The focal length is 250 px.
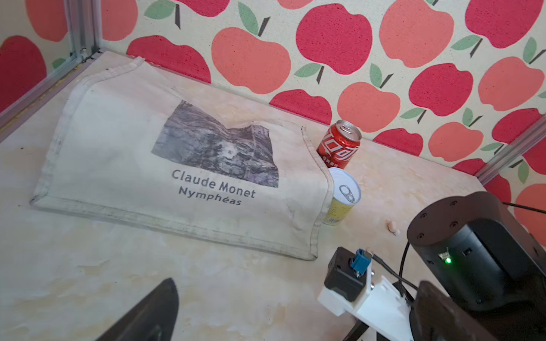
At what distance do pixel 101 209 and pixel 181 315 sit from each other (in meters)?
0.145

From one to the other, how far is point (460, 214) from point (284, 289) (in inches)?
9.65

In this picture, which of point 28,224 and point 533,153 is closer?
point 28,224

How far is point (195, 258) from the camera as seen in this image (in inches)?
13.12

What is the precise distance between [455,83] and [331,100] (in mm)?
342

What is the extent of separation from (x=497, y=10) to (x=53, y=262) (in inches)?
34.88

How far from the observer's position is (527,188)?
71.7 centimetres

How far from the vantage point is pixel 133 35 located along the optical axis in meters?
0.552

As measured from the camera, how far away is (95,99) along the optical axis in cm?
30.4

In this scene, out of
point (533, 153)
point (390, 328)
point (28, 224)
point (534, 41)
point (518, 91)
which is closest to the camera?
point (390, 328)

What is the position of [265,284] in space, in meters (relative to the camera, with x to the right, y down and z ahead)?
(-0.007, 0.139, 0.342)

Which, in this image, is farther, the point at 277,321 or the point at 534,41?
the point at 534,41

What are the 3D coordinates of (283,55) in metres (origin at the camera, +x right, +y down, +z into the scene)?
(0.027, -0.257, 0.578)

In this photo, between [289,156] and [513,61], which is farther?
[513,61]

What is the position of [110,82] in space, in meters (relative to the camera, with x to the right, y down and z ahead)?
(-0.207, -0.108, 0.337)

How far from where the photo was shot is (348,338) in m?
0.268

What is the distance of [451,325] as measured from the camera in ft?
0.240

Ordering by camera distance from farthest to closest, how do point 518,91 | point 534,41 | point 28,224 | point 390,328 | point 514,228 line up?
point 518,91 > point 534,41 > point 28,224 > point 390,328 > point 514,228

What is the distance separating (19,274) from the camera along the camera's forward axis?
272mm

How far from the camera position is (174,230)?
1.099 ft

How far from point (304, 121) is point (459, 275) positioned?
1.680 ft

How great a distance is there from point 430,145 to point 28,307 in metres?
0.911

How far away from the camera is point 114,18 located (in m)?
0.528
